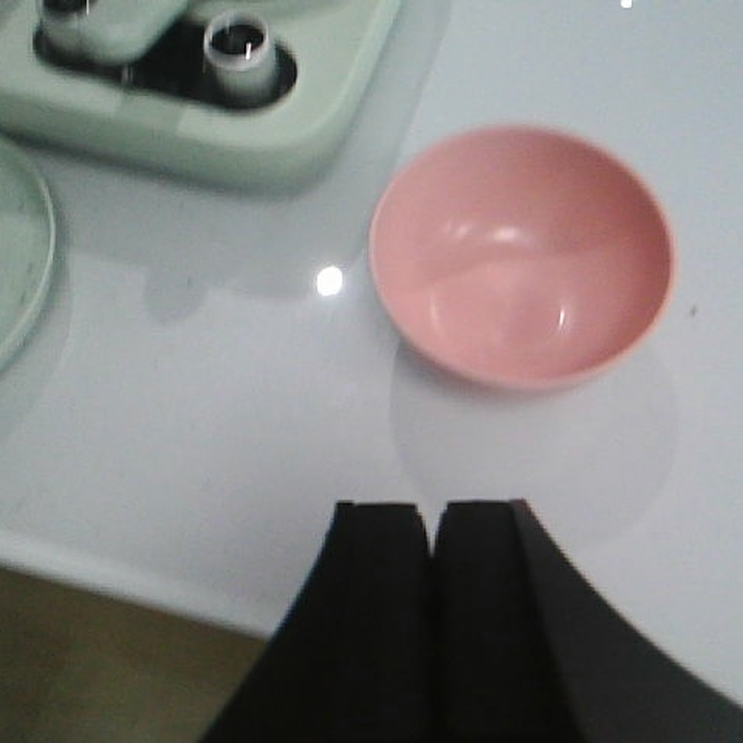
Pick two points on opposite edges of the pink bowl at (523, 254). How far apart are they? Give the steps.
Physical size ≈ 12.6 cm
Edge pixels: (444, 142), (596, 370)
Size in the image = √((596 - 444)² + (370 - 142)²) = 274 px
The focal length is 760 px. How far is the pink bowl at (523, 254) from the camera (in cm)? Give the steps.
Distance from the camera = focal length · physical size / size in the image = 760 · 12.6 / 274 = 34.9 cm
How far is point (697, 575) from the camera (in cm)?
32.7
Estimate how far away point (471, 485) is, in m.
0.34
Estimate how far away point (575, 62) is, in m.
0.47
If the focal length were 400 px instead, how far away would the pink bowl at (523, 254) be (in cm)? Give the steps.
Distance from the camera = focal length · physical size / size in the image = 400 · 12.6 / 274 = 18.4 cm
